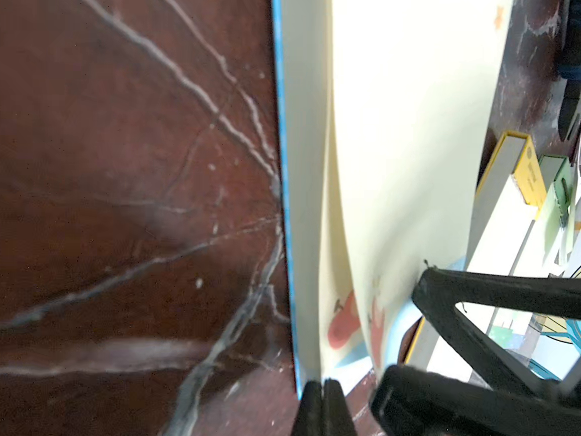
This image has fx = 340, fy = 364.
<question>Would you say pixel <131, 285> lies more than 20 centimetres from where the camera is?</question>
<answer>Nope</answer>
<question>Need depth of pixel <475, 208> from the camera. [centimeters]</question>
<answer>16.9 centimetres</answer>
<question>Now find how far pixel <293, 262> is from pixel <415, 6>. [centimeters]</question>
<answer>6.9 centimetres</answer>
<question>Pixel <293, 262> vs pixel <505, 404>: is the first one farther from the camera?</question>
<answer>Yep</answer>
<question>Give me the depth of pixel <321, 64>. [centimeters]</question>
<answer>6.8 centimetres</answer>
<question>Tell me how far into the scene pixel <231, 2> sits, measured from the camera. [centimeters]</question>
<answer>6.5 centimetres</answer>
<question>what depth is pixel <415, 6> at
[centimeters]</question>
<answer>7.9 centimetres</answer>
<question>Between pixel <475, 208> and pixel <505, 404>, what's the distance in centimeters?</question>
<answer>12.1 centimetres</answer>
